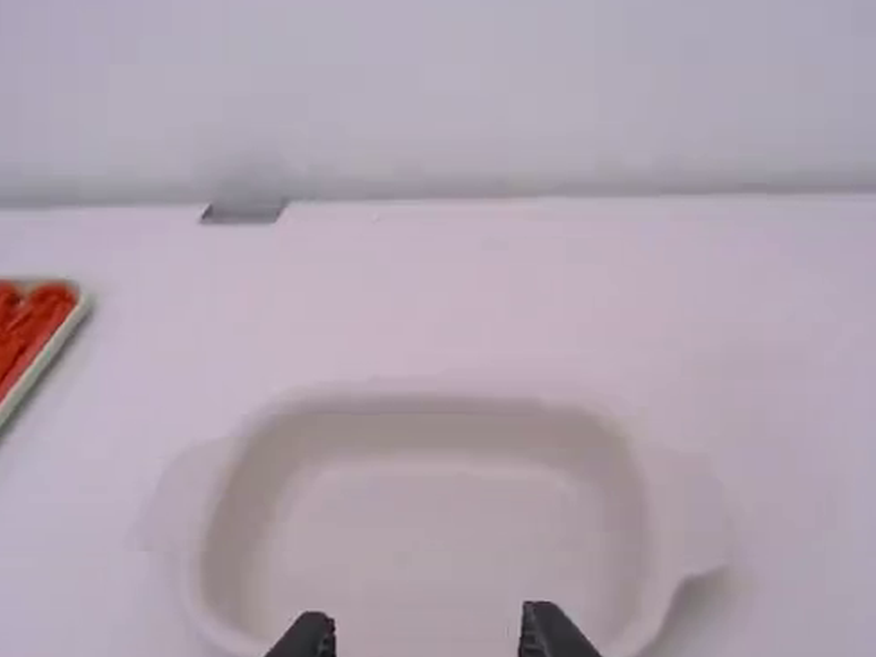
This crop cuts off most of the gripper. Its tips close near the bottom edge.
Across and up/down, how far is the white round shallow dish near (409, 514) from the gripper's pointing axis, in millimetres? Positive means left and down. [+9, +127]
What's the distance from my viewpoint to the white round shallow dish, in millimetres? 334
